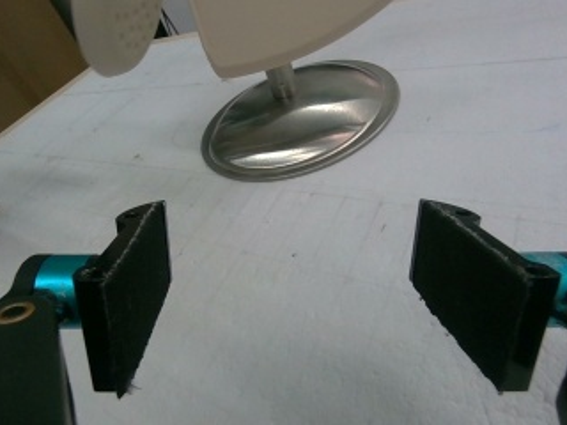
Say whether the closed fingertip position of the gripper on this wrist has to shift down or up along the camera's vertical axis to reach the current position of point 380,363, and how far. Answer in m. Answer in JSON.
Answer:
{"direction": "down", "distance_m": 0.049}

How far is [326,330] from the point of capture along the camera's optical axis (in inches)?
6.27

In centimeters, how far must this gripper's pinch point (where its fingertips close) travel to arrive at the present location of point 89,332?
5.9

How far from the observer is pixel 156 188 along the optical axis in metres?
0.275

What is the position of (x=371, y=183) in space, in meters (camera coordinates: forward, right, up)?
(0.213, 0.047, 0.016)

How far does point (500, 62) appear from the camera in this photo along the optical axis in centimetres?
25.5

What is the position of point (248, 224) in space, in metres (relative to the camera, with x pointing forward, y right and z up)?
(0.218, -0.020, -0.007)

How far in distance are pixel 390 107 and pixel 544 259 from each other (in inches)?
7.50

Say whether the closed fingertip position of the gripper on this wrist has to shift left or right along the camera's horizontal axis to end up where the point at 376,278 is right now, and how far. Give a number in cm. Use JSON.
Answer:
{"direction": "right", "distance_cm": 4.1}

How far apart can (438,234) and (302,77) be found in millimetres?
236

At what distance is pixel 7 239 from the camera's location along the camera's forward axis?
0.289m

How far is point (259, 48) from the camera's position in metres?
0.179

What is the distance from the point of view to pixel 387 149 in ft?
0.751

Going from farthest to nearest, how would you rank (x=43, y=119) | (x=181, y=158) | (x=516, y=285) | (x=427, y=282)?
(x=43, y=119)
(x=181, y=158)
(x=427, y=282)
(x=516, y=285)

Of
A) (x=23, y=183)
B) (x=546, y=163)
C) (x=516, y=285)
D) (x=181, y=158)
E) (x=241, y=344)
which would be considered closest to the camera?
(x=516, y=285)

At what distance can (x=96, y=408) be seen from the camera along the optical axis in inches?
6.42

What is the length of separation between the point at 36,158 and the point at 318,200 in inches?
13.27

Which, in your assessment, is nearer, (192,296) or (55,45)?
(192,296)

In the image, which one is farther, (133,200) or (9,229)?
(9,229)

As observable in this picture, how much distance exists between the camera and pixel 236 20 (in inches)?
7.08

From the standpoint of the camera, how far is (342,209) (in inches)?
8.08

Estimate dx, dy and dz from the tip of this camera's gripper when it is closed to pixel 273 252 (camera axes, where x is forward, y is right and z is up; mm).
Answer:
(85, -5, -14)

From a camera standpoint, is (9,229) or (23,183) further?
(23,183)

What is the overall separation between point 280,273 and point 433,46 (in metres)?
0.219

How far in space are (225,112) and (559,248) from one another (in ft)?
0.774

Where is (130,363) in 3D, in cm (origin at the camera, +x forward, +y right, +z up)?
(7.5, -3.1, -3.1)

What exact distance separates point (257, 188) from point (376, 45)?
178mm
